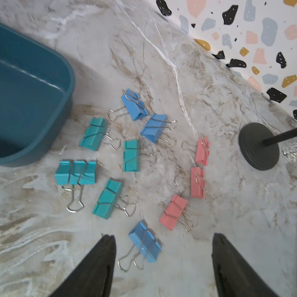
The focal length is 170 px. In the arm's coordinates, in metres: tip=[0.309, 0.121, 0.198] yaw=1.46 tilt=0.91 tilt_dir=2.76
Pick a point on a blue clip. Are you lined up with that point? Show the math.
Blue clip: at (145, 246)
Where the gripper would land if it went straight down: (126, 230)
Offset right in the image ≈ 0.026 m
Offset up in the image ≈ -0.018 m
Image right, in the arm's axes = (cos(yaw), sin(yaw)) = (cos(1.46), sin(1.46)) = (0.111, 0.994)
Image up, in the arm's axes = (-sin(yaw), cos(yaw)) = (-0.994, 0.111)
Move = offset right × image right + offset up × image up = 0.026 × (0.111, 0.994) + (-0.018) × (-0.994, 0.111) = (0.021, 0.024) m
Target = tip + move = (0.309, 0.121) + (0.021, 0.024) = (0.330, 0.145) m
Length of the move = √(0.021² + 0.024²) = 0.032 m
Lined up (within 0.02 m)? 0.032 ≥ 0.02, so no
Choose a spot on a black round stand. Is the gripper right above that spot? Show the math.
Black round stand: at (259, 146)
Where the gripper would land if it went straight down: (126, 230)
Offset right in the image ≈ 0.286 m
Offset up in the image ≈ 0.165 m
Image right, in the arm's axes = (cos(yaw), sin(yaw)) = (cos(1.46), sin(1.46)) = (0.111, 0.994)
Image up, in the arm's axes = (-sin(yaw), cos(yaw)) = (-0.994, 0.111)
Move = offset right × image right + offset up × image up = 0.286 × (0.111, 0.994) + 0.165 × (-0.994, 0.111) = (-0.132, 0.303) m
Target = tip + move = (0.309, 0.121) + (-0.132, 0.303) = (0.177, 0.424) m
Length of the move = √((-0.132)² + 0.303²) = 0.331 m
Lined up (within 0.02 m)? 0.331 ≥ 0.02, so no
